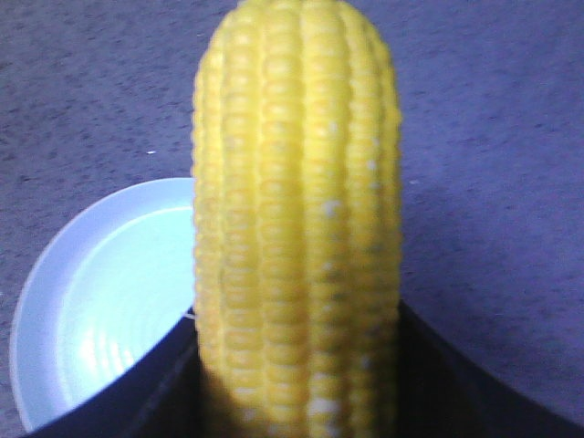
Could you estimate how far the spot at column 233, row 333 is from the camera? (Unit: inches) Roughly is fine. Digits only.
3
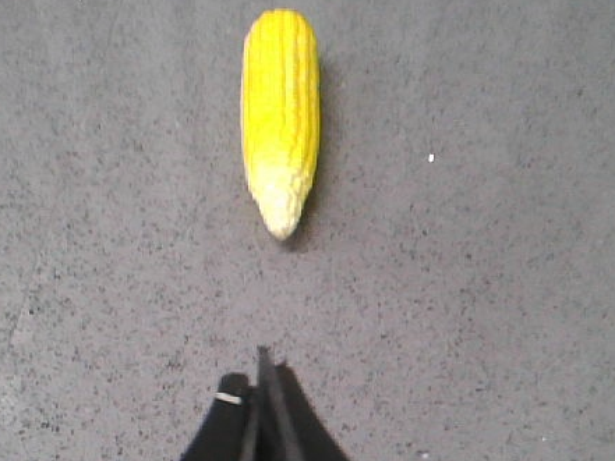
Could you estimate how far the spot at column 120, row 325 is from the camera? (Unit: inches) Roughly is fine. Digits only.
14
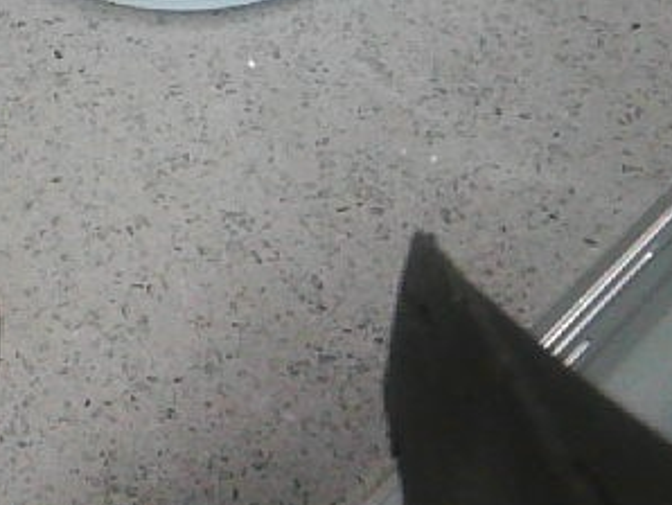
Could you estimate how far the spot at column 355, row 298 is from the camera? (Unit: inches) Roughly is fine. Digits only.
12
